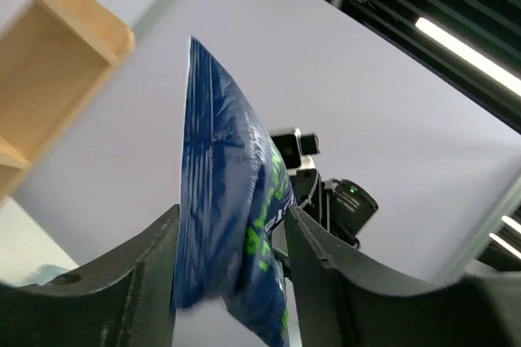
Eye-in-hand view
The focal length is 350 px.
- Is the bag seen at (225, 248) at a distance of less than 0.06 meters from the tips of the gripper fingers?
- yes
